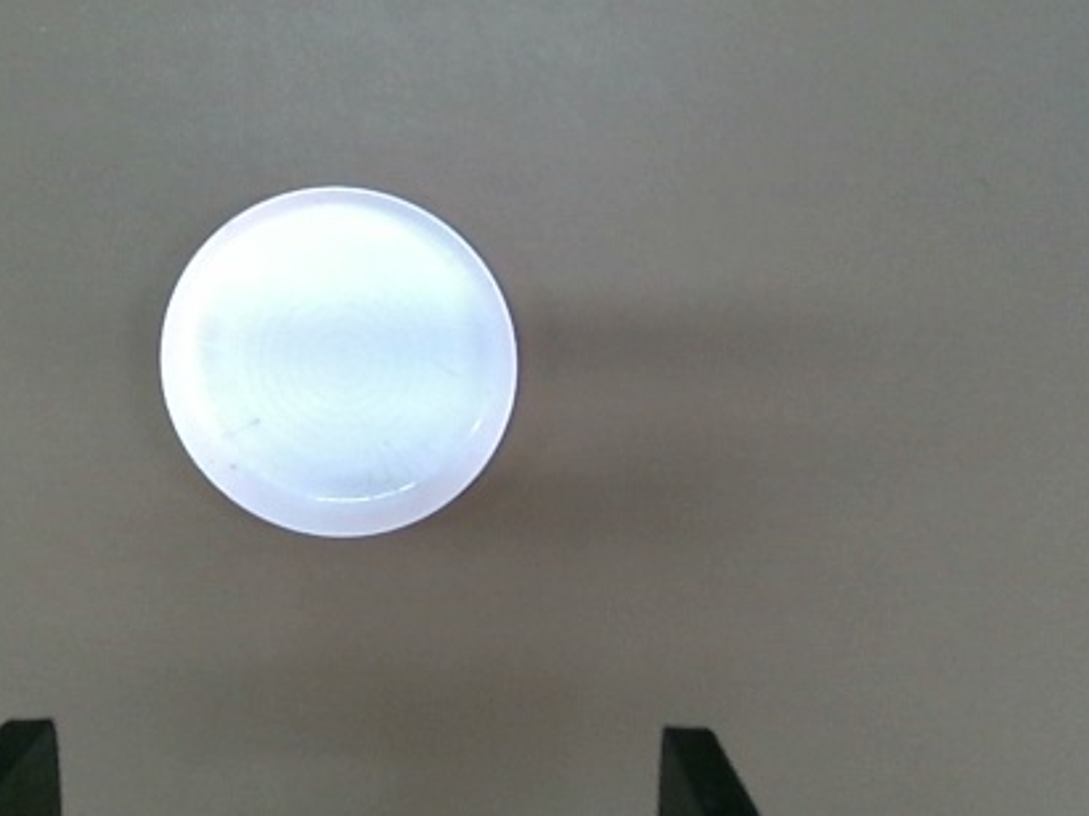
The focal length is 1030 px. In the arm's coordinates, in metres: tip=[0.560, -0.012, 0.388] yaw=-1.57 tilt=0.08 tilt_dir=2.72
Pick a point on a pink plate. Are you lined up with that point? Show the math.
Pink plate: at (343, 361)
Spot straight below the gripper: (430, 357)
Error right in the picture ≈ -0.046 m
Error up in the picture ≈ -0.002 m
Picture right, in the arm's axes = (cos(yaw), sin(yaw)) = (cos(-1.57), sin(-1.57)) = (0.001, -1.000)
Picture up, in the arm's axes = (-sin(yaw), cos(yaw)) = (1.000, 0.001)
Move = error right × picture right + error up × picture up = -0.046 × (0.001, -1.000) + (-0.002) × (1.000, 0.001) = (-0.002, 0.046) m
New position = tip + move = (0.560, -0.012) + (-0.002, 0.046) = (0.558, 0.034) m
Distance to move = √((-0.002)² + 0.046²) = 0.046 m
Lined up (within 0.02 m)? 0.046 ≥ 0.02, so no
